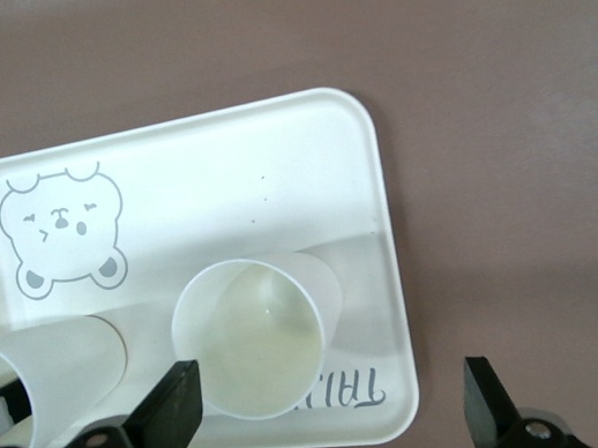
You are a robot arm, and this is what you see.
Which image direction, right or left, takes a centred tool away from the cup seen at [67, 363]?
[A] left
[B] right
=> [B] right
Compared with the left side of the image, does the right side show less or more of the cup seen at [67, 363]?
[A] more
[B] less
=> [B] less
